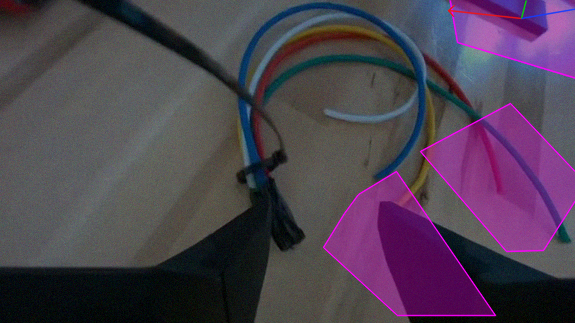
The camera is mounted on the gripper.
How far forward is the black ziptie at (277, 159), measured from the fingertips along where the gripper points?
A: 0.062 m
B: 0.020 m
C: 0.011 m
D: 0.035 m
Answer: A
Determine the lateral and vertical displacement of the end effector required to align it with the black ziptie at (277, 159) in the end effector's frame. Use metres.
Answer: left: 0.018 m / up: 0.001 m
